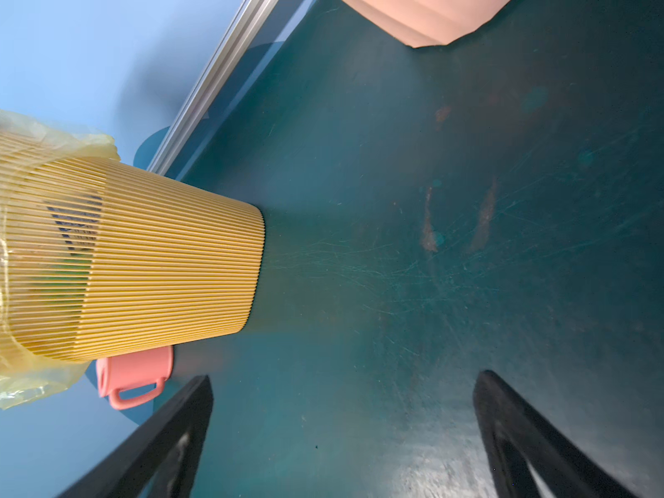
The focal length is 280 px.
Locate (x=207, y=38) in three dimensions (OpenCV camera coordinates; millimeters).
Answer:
(-204, -323, 439)

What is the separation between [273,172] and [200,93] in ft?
0.66

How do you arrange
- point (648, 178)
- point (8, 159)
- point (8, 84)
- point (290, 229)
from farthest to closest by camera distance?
point (8, 84)
point (290, 229)
point (8, 159)
point (648, 178)

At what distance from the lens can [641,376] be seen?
0.497 ft

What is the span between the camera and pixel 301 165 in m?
0.39

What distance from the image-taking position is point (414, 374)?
0.795ft

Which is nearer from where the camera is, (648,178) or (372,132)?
(648,178)

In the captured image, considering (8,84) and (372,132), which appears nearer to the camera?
(372,132)

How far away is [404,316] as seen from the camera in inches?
9.97

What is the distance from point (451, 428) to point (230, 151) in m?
0.55

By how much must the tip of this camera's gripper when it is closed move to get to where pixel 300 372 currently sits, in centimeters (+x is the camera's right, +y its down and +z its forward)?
(-3.8, 9.3, 24.8)

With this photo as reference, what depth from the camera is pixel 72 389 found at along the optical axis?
64.8 cm

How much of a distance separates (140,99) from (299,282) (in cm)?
48.2

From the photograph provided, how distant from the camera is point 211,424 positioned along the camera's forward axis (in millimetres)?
489

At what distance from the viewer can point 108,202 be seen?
0.944 ft

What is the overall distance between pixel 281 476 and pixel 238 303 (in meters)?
0.20

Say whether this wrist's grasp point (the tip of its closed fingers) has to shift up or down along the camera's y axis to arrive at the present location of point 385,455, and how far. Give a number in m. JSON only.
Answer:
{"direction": "down", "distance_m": 0.123}

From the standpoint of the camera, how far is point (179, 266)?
1.129ft

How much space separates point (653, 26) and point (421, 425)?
0.957 ft

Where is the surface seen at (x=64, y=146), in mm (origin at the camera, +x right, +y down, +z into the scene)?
(-269, -97, 278)

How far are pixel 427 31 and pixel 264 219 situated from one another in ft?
1.02

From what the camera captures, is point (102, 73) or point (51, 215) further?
point (102, 73)

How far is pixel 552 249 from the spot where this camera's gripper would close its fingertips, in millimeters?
172

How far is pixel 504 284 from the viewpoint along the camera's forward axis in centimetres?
20.0

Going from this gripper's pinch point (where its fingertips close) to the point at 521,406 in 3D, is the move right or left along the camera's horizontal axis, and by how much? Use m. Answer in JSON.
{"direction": "right", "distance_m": 0.051}

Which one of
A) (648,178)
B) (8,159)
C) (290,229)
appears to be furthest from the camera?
(290,229)

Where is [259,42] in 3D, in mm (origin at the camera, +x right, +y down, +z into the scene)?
(-124, -330, 458)
